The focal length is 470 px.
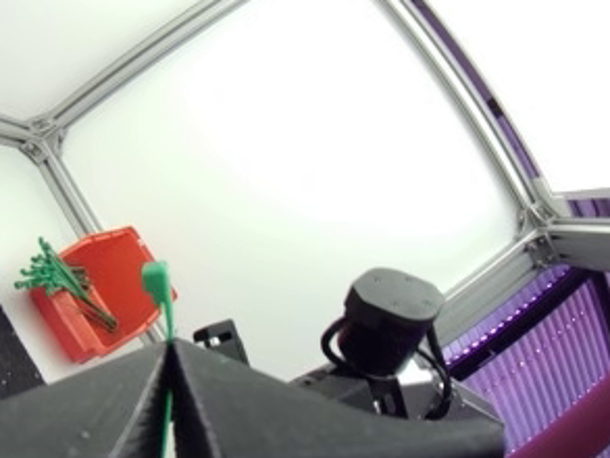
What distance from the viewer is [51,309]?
1.784 feet

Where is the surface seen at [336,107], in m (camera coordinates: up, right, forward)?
(0.224, 0.065, 0.866)

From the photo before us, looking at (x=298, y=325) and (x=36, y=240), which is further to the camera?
(x=298, y=325)

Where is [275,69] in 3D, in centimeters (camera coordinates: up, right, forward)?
(29.9, -4.5, 85.9)

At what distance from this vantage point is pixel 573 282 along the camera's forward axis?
255.8 cm

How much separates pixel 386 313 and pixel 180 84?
0.717 m

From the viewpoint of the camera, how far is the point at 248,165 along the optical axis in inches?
34.00

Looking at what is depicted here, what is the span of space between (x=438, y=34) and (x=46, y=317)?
89.8 centimetres

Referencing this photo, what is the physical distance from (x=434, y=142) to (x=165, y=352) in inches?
33.55

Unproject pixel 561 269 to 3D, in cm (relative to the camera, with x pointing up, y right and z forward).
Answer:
(-24.3, 164.6, 266.6)

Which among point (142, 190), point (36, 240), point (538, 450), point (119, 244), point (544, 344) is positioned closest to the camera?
point (36, 240)

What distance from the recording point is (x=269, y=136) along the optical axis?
0.863 m

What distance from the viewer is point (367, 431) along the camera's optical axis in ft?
0.159

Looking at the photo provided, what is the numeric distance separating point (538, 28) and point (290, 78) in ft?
1.532

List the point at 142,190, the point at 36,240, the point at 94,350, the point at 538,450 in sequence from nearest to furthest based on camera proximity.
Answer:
the point at 94,350 → the point at 36,240 → the point at 142,190 → the point at 538,450

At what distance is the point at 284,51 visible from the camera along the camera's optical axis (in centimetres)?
85.8

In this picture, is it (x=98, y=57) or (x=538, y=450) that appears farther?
(x=538, y=450)

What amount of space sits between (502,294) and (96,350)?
2.352 ft

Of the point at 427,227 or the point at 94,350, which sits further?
the point at 427,227

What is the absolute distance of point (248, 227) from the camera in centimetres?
86.7

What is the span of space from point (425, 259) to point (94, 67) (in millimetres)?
720

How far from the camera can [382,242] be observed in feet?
2.882

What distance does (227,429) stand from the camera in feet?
0.164
